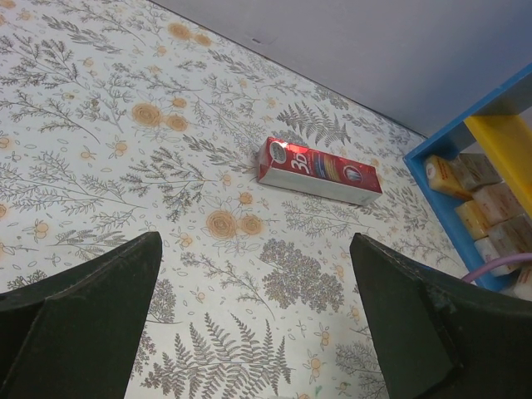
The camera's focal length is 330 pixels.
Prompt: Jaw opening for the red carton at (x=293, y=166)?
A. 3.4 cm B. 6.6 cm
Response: B.

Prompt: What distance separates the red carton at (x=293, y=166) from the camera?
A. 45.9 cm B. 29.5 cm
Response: A.

